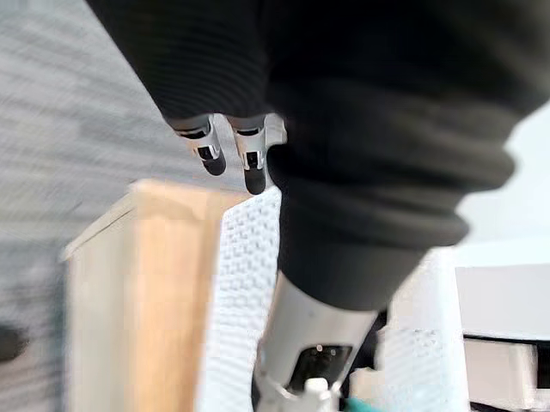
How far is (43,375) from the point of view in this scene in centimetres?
45.4

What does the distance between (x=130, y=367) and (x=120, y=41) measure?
23.6 centimetres

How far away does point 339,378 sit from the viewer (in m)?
0.087

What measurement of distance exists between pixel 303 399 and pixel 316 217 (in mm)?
66

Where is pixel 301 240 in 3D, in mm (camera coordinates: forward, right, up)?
(66, 5, -5)

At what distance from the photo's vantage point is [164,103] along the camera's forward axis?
78 mm

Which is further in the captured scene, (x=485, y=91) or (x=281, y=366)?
(x=281, y=366)

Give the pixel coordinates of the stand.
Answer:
(146, 274)

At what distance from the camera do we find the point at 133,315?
21.5cm

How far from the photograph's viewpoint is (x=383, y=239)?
5.7cm

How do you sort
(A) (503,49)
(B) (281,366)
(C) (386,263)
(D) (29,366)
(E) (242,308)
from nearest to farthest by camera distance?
(A) (503,49)
(C) (386,263)
(B) (281,366)
(E) (242,308)
(D) (29,366)

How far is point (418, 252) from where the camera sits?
0.061m

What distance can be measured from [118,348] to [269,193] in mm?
193

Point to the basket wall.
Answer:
[245, 282]

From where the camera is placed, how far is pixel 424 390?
26.7cm

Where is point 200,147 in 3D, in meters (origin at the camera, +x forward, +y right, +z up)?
(0.150, -0.045, 0.041)

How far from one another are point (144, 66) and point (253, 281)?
0.153 meters

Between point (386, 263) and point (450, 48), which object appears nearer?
point (450, 48)

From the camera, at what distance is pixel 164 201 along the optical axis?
223 mm
